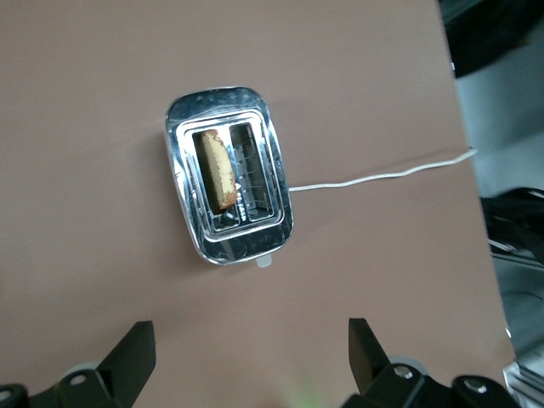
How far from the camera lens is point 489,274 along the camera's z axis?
83.3cm

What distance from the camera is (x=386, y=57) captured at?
2.388 ft

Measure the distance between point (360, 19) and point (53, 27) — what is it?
1.940 feet

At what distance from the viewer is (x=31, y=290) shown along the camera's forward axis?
1.817ft

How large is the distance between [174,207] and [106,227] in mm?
122

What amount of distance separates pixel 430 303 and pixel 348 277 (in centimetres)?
23.6

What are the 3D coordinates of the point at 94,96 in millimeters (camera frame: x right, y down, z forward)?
(-313, -191, 570)

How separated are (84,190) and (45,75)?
7.98 inches

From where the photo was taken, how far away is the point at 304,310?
69.5 centimetres

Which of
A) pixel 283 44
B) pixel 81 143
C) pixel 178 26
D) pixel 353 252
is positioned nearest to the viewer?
pixel 81 143

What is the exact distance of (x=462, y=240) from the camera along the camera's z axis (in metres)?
0.806

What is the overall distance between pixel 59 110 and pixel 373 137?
24.00 inches

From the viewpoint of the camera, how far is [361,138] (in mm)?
718

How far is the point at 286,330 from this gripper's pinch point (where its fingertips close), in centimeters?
56.0

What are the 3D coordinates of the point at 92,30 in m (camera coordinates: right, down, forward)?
(-0.316, -0.304, 0.566)

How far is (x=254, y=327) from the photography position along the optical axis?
666 mm

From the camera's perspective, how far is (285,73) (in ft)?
2.182

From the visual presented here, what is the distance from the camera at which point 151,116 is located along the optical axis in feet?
1.961

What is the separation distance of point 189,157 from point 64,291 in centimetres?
35.2

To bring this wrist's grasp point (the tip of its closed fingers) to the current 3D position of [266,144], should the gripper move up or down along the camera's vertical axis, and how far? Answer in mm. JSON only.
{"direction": "up", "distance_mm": 147}

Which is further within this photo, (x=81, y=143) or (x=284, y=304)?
(x=284, y=304)

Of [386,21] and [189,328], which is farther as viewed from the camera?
[386,21]

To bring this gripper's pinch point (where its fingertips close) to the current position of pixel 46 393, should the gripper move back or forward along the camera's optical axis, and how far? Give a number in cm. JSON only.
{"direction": "back", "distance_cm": 5.8}

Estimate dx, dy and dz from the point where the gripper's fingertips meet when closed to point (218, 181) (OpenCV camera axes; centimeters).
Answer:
(-6.5, -9.2, 28.0)

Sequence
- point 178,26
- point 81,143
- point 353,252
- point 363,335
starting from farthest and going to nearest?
point 353,252 → point 178,26 → point 81,143 → point 363,335

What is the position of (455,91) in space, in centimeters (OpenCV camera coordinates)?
(43.5, -27.4, 78.3)

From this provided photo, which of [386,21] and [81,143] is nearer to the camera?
[81,143]
